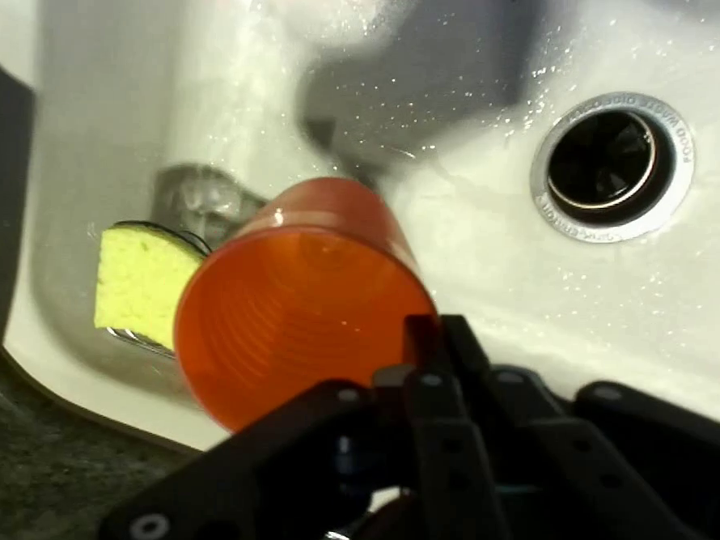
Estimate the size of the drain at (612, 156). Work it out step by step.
Physical span ~ 11.2 cm
Opposite edges: (612, 94), (612, 241)
Apparent span = 241 - 94 = 147 px
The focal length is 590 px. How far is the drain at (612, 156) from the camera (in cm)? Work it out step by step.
Depth = focal length * physical span / apparent span = 590 * 11.2 / 147 = 45.0 cm
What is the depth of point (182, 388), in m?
0.388
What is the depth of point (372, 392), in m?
0.130
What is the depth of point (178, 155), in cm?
47.0
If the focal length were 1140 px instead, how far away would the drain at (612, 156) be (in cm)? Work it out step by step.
Depth = focal length * physical span / apparent span = 1140 * 11.2 / 147 = 86.9 cm
